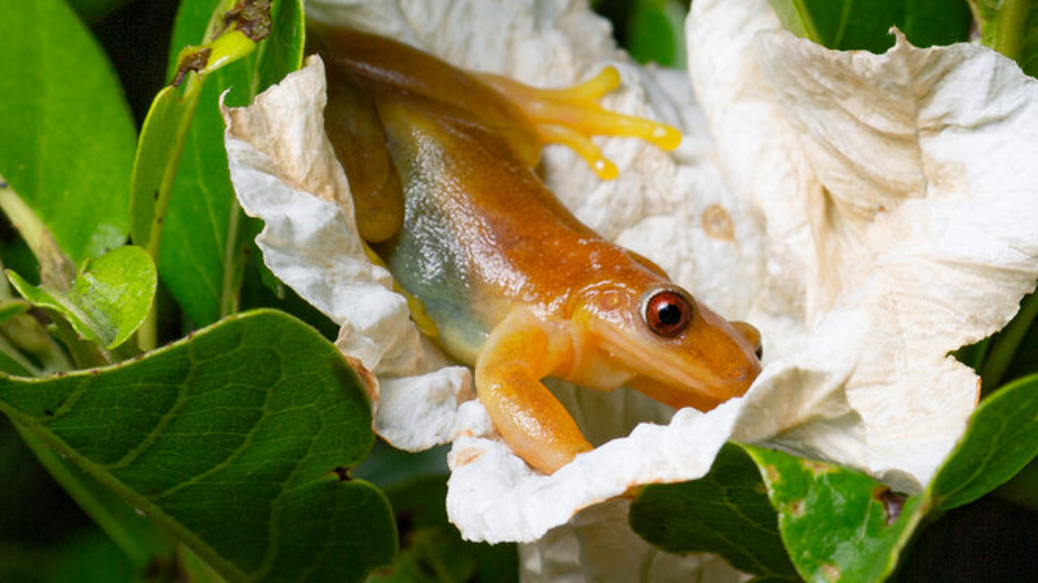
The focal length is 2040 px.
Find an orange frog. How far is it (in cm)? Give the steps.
Location: (513, 243)
Edge pixels: (324, 30), (674, 407)
Apparent span = sqrt((674 - 324)^2 + (407 - 30)^2) = 514 px
Real span ≈ 3.9 cm
Distance = focal length * real span / apparent span = 2040 * 3.9 / 514 = 15.5 cm
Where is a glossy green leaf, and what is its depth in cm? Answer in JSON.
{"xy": [204, 146], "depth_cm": 16.0}
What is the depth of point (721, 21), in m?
0.159
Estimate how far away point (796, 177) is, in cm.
15.3
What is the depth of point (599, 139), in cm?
16.5
